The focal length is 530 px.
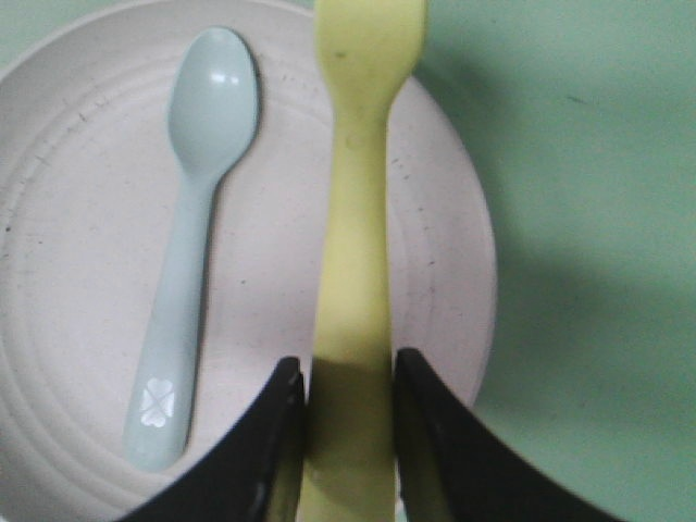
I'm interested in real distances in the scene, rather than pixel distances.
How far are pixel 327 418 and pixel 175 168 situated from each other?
5.77 inches

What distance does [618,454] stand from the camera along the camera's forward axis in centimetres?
19.8

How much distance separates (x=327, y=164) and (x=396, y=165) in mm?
26

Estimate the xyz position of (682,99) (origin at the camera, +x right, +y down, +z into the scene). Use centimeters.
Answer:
(12.9, -5.7, 20.6)

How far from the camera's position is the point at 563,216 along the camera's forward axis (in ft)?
0.671

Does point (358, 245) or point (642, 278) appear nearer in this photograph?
point (358, 245)

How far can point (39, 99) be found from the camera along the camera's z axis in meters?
0.191

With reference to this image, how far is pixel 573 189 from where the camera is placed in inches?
8.07

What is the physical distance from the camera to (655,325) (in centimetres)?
20.1

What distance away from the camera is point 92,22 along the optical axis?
0.185 meters

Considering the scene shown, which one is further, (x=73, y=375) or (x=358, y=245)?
(x=73, y=375)

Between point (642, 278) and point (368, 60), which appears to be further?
point (642, 278)

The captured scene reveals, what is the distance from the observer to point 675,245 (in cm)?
20.3

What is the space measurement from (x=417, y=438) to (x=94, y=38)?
180 millimetres

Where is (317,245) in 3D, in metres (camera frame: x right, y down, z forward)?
(-0.011, -0.001, 0.204)

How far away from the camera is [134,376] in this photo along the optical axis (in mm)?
201

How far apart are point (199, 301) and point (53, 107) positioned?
0.088 metres

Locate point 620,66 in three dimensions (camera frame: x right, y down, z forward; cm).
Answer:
(10.6, -7.0, 20.7)

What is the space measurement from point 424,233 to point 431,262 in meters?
0.012

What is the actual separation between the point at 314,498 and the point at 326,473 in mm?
19

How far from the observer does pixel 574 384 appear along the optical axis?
201mm
